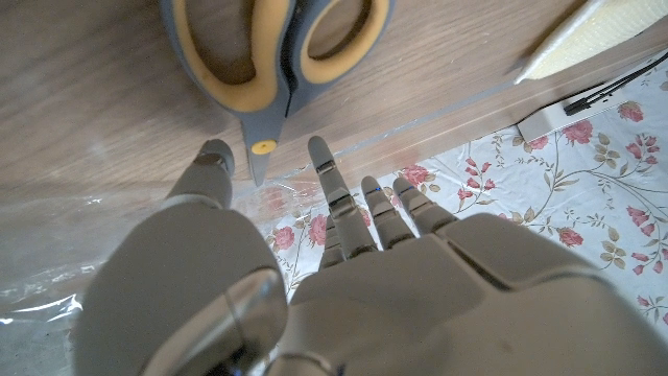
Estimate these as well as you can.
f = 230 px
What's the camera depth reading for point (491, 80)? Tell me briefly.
Depth: 23.1 cm.
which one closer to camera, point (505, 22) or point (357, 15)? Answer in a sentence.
That would be point (357, 15).
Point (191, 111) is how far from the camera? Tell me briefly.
Roughly 12.4 cm from the viewpoint.
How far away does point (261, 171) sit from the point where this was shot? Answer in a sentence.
Its depth is about 21.9 cm.
